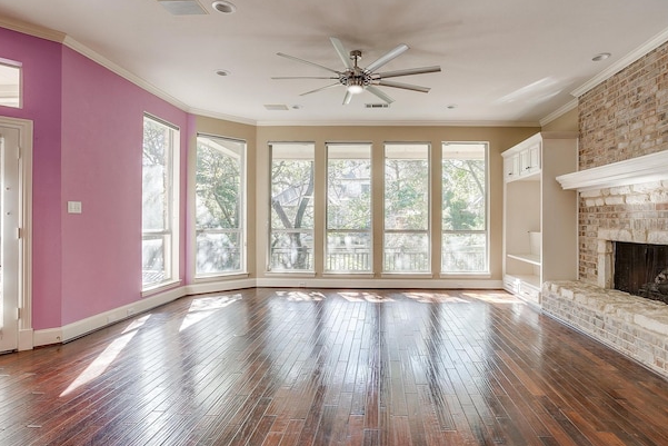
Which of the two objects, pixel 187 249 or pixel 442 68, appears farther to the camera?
pixel 187 249

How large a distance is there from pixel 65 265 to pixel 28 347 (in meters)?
0.83

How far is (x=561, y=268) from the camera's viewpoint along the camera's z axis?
5.07 metres

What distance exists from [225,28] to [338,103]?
2.48 m

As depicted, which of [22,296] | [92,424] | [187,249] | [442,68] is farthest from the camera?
[187,249]

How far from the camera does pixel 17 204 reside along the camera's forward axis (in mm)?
3537

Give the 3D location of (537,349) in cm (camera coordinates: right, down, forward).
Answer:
(205, 128, 355)

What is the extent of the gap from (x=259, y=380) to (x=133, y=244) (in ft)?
10.2

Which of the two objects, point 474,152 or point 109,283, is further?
point 474,152

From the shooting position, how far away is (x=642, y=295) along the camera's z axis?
394 cm

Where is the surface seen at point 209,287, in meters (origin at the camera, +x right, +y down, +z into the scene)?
(-2.19, 1.14, 6.36)

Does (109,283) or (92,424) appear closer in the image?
(92,424)

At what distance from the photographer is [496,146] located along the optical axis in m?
6.65

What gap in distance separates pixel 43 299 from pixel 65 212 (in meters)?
0.89

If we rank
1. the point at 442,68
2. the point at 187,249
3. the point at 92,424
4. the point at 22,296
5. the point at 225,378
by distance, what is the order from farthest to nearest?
1. the point at 187,249
2. the point at 442,68
3. the point at 22,296
4. the point at 225,378
5. the point at 92,424

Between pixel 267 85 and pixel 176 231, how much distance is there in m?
2.82

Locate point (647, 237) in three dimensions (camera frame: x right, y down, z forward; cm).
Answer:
(335, 15, 374)

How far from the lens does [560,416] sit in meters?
2.30

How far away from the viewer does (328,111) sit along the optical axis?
245 inches

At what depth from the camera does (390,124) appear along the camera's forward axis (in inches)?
266

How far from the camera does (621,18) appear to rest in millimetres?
3210

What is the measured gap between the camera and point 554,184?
5112 mm

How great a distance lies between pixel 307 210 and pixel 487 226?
341cm
